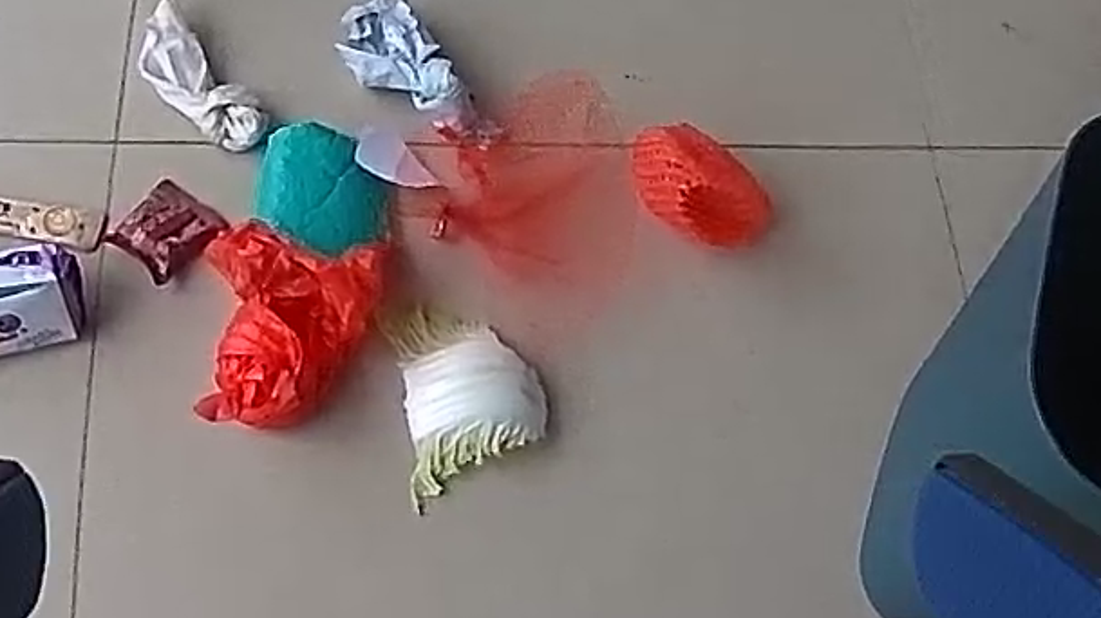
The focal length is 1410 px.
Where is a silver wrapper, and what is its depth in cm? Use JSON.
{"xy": [192, 73], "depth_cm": 93.2}
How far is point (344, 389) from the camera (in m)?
0.838
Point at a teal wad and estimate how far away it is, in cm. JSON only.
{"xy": [319, 190], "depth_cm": 86.8}
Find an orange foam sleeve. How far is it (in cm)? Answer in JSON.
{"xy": [700, 185], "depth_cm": 88.0}
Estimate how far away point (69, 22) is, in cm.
97.2
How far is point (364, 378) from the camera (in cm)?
84.2
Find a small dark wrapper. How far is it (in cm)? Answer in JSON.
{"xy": [172, 228], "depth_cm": 87.4}
